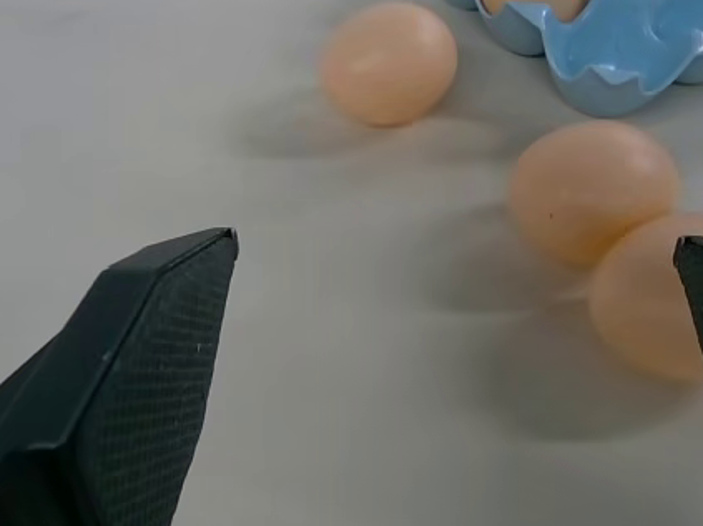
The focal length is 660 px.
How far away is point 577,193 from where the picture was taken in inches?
6.35

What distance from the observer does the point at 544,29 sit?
0.228 metres

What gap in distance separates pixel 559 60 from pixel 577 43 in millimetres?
24

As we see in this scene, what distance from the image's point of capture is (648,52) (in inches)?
9.47

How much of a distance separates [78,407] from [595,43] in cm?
24.1

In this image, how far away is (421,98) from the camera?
218 millimetres

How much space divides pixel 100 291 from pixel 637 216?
0.131 metres

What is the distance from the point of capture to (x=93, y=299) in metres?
0.074

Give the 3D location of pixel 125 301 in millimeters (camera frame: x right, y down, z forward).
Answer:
(-24, 4, 73)

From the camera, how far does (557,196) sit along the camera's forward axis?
16.3 centimetres

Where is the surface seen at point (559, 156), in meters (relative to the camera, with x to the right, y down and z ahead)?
(0.055, -0.028, 0.167)

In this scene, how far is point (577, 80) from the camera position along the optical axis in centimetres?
21.5

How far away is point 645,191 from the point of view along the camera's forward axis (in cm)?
15.9

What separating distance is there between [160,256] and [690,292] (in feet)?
0.257

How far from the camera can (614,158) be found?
0.162 meters

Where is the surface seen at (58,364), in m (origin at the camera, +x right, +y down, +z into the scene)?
(-0.028, 0.010, 0.067)
